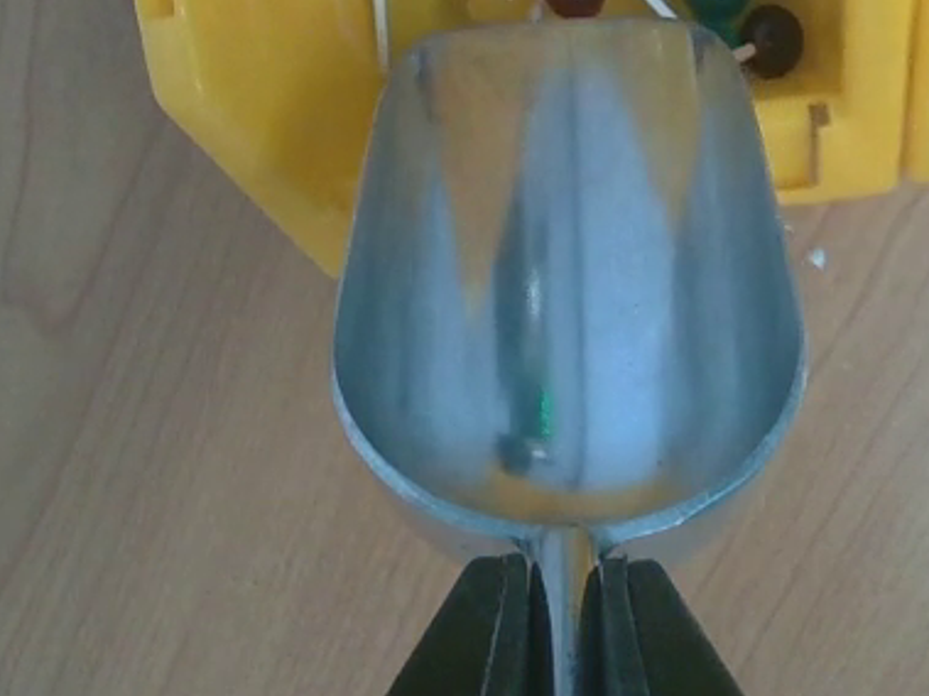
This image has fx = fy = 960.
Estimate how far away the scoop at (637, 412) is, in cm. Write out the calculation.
Real size ≈ 5.0 cm
Edges: (375, 471), (803, 375)
Apparent size = sqrt((803 - 375)^2 + (471 - 375)^2) = 439 px
Distance = focal length * real size / apparent size = 960 * 5.0 / 439 = 10.9 cm
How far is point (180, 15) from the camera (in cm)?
15.7
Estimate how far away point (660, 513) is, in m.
0.100
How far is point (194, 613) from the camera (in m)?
0.262
